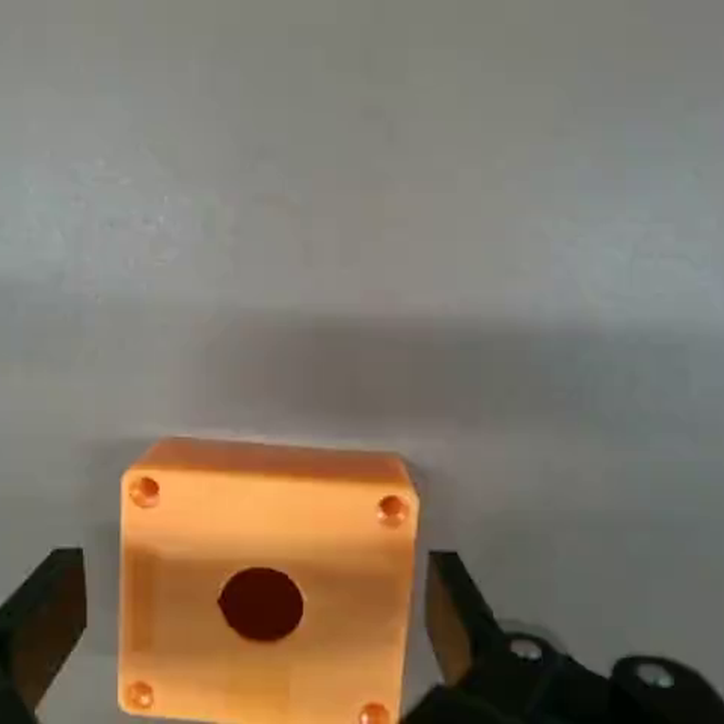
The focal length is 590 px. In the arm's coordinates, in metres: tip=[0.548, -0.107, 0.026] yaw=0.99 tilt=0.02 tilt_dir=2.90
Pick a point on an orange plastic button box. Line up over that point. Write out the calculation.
Orange plastic button box: at (266, 573)
Where the gripper would land: (259, 560)
Offset right in the image ≈ 0.002 m
Offset up in the image ≈ -0.003 m
Image right, in the arm's axes = (cos(yaw), sin(yaw)) = (cos(0.99), sin(0.99)) = (0.549, 0.836)
Image up, in the arm's axes = (-sin(yaw), cos(yaw)) = (-0.836, 0.549)
Move = offset right × image right + offset up × image up = 0.002 × (0.549, 0.836) + (-0.003) × (-0.836, 0.549) = (0.004, 0.000) m
Target = tip + move = (0.548, -0.107) + (0.004, 0.000) = (0.552, -0.107) m
Length of the move = √(0.004² + 0.000²) = 0.004 m
Lined up to begin with (within 0.02 m)? 0.004 < 0.02, so yes
